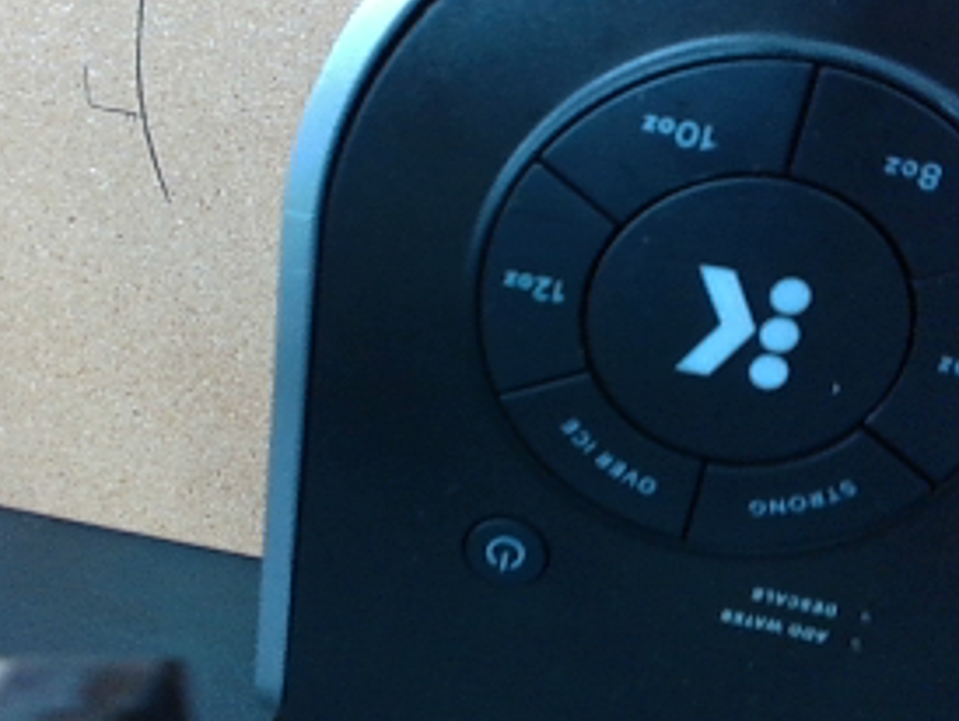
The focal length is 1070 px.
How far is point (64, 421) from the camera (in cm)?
55.0
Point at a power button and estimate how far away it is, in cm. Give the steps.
Position in the image: (505, 551)
Edges: (467, 551), (544, 551)
Apparent size = 544 - 467 = 77 px
True size: about 1.1 cm
Distance = focal length * true size / apparent size = 1070 * 1.1 / 77 = 15.3 cm
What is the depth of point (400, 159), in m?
0.131
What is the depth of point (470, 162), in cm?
12.9
